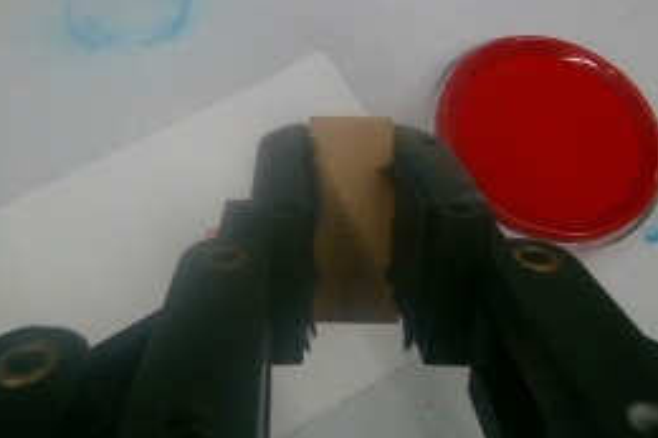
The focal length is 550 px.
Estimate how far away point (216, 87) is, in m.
0.202
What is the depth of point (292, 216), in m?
0.077
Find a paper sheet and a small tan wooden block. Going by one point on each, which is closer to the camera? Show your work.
Paper sheet: at (64, 262), depth: about 17.4 cm
Small tan wooden block: at (353, 137), depth: about 9.7 cm
Depths: 9.7 < 17.4
Closer to the camera: small tan wooden block
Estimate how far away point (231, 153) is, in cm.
19.1
